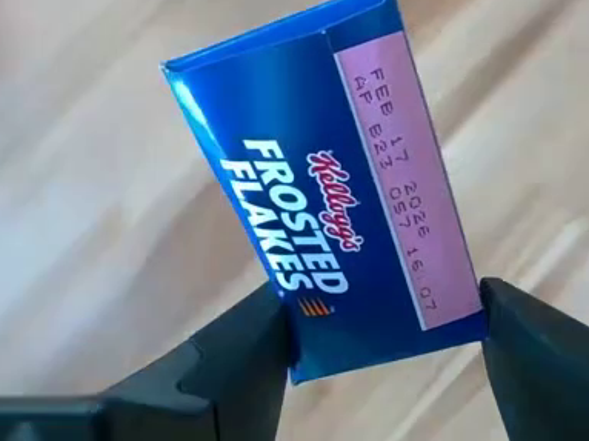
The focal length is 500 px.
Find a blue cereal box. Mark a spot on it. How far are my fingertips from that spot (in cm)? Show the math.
Where the fingertips would meet: at (392, 304), depth ≈ 11.0 cm
Blue cereal box: at (300, 97), depth ≈ 8.2 cm
Forward = object depth − fingertip depth = 8.2 − 11.0 = -2.8 cm
Right of the fingertips ≈ -1.8 cm
Down from the fingertips ≈ -3.9 cm
Straight-line distance = √(forward² + right² + down²) = √((-2.8)² + (-1.8)² + (-3.9)²) = 5.1 cm
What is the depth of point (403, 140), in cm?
8.7
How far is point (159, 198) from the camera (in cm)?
25.0
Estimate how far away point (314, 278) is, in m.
0.095
